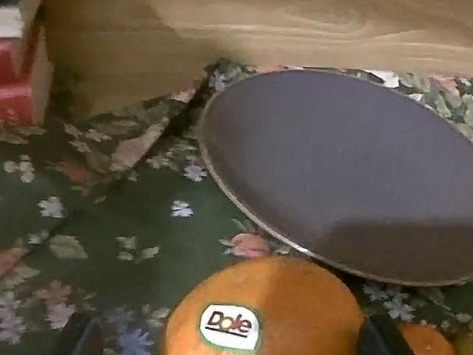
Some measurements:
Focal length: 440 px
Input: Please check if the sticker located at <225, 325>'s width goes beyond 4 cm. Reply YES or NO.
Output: NO
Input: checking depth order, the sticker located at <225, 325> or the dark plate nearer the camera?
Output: the sticker
